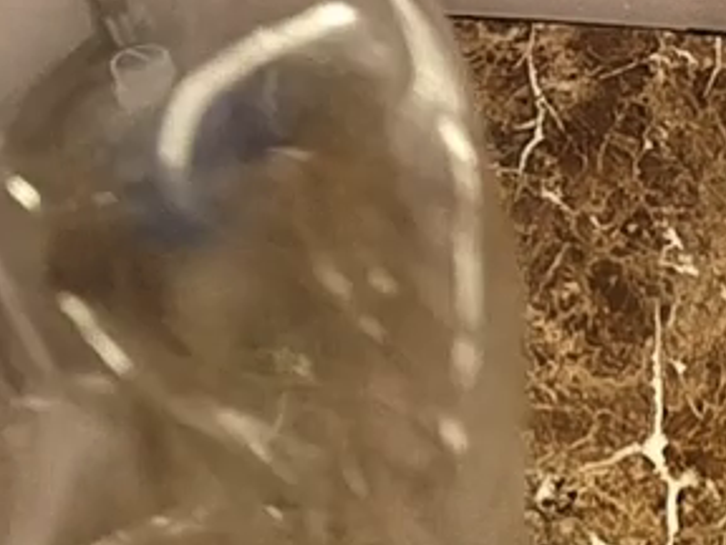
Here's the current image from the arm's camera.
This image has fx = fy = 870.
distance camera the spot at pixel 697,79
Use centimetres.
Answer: Approximately 67.0 centimetres.
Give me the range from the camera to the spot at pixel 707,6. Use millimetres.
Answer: Estimated at 775 millimetres.
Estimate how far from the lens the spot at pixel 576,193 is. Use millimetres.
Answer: Its depth is about 598 millimetres.
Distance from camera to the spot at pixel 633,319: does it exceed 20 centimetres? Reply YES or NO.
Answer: YES
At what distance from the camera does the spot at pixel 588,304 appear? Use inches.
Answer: Depth: 20.9 inches.
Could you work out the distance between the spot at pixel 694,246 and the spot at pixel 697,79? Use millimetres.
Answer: Just about 189 millimetres.
